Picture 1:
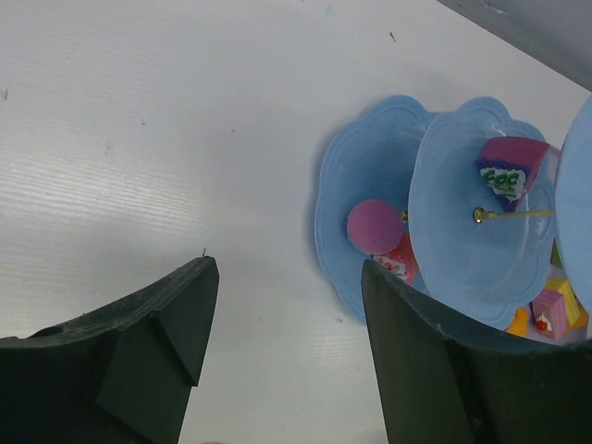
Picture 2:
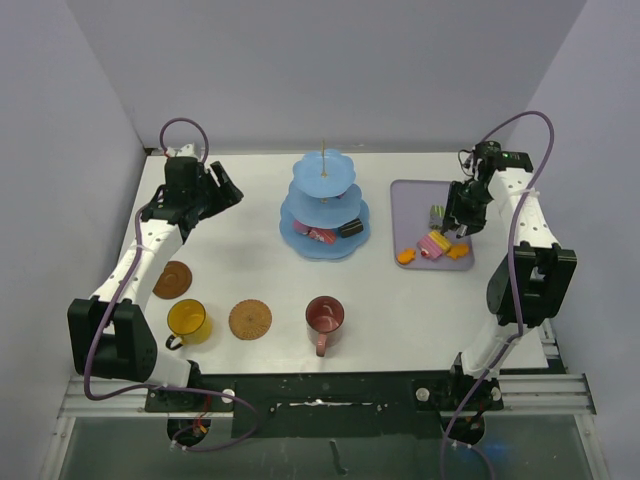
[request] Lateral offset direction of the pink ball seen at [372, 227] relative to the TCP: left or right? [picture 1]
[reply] right
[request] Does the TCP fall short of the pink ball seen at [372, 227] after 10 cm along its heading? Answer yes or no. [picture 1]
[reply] yes
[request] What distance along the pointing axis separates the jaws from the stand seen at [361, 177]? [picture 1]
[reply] approx. 19.9 cm
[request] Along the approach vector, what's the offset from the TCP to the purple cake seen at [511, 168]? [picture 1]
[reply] approx. 14.8 cm
